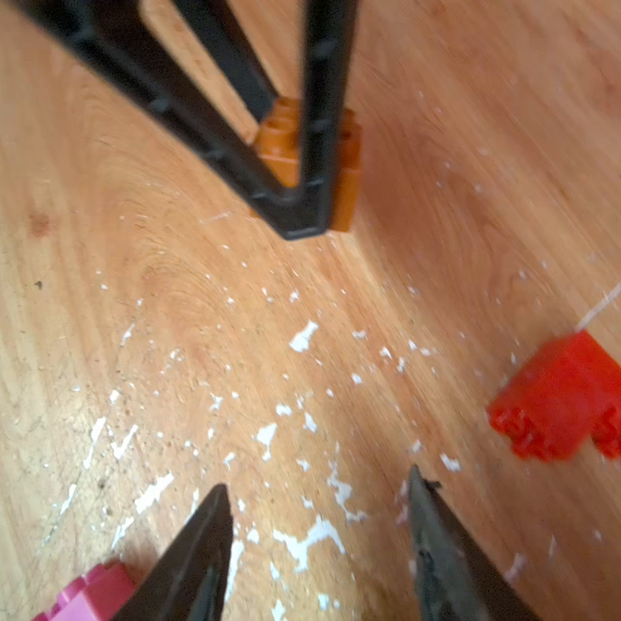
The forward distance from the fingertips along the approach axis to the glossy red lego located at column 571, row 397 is 7.3 cm.
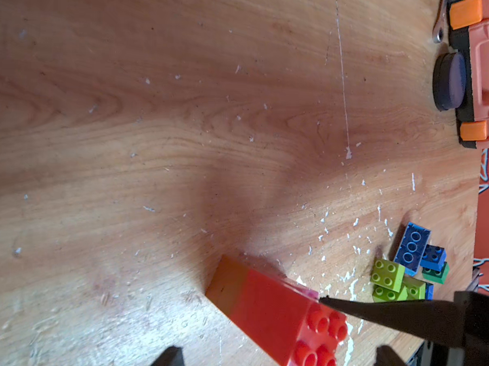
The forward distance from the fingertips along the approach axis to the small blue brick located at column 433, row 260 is 22.1 cm.
